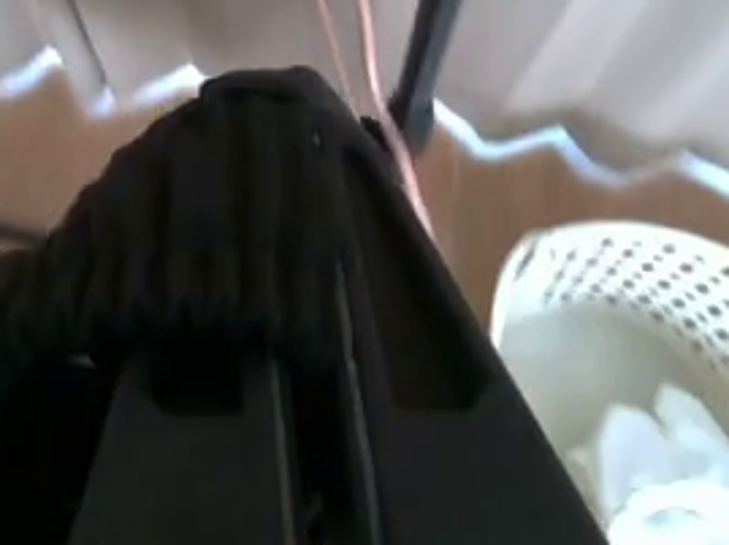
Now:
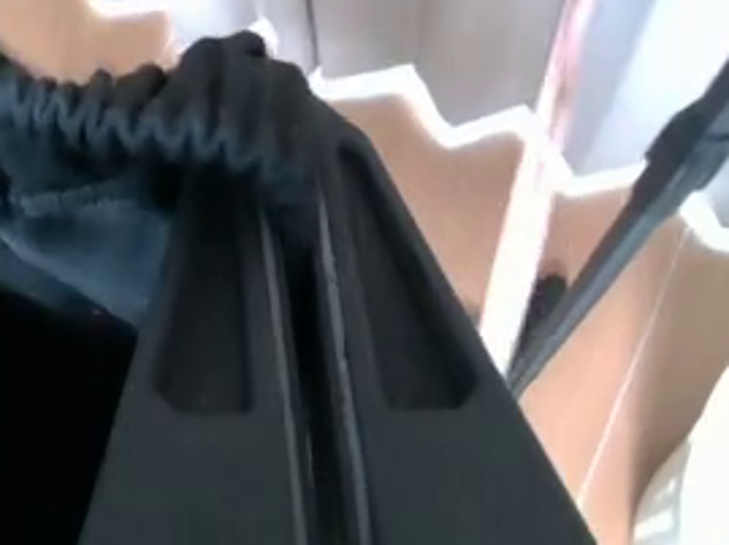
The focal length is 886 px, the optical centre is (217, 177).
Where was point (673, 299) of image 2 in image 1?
[459, 209]
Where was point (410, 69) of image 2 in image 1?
[192, 60]
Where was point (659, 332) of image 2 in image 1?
[453, 247]
